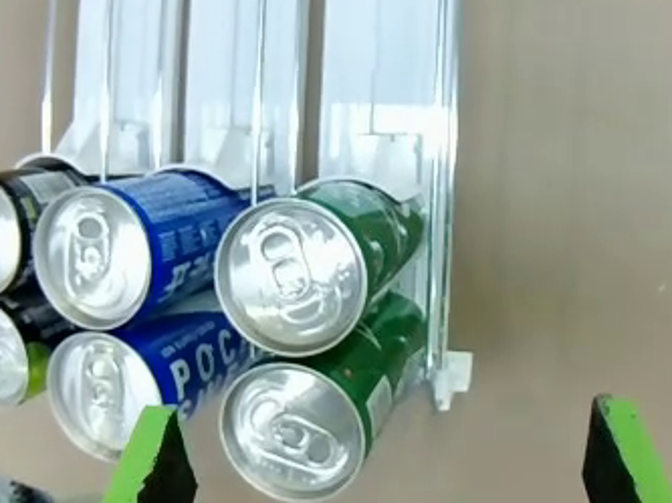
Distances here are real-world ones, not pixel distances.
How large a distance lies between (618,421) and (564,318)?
23.4 centimetres

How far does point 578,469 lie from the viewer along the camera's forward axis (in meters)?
0.36

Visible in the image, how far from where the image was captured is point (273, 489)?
247 millimetres

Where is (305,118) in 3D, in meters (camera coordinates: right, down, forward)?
(-0.016, -0.066, 0.364)

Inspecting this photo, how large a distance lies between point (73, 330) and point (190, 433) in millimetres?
127

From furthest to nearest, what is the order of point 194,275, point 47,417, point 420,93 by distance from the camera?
point 47,417, point 420,93, point 194,275

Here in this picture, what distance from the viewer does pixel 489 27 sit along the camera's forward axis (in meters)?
0.34

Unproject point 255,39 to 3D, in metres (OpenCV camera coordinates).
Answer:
(-0.042, -0.107, 0.363)

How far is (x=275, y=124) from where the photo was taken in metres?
0.37

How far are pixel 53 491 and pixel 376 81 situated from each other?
0.35m

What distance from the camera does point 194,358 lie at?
0.28 m

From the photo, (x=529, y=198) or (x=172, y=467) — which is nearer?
(x=172, y=467)

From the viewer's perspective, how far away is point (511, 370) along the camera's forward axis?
14.28 inches

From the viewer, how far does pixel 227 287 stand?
241mm

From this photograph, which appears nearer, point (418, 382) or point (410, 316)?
point (410, 316)

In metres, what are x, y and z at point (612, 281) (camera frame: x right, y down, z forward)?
(0.134, 0.016, 0.341)

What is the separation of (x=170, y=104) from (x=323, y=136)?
0.09 metres

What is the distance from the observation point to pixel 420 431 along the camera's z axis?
382 millimetres

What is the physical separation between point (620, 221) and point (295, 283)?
0.18 m

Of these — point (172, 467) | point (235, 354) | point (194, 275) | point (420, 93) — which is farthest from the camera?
point (420, 93)

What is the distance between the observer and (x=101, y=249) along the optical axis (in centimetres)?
25.3

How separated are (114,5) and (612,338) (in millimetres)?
320

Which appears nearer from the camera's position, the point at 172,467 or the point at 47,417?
the point at 172,467
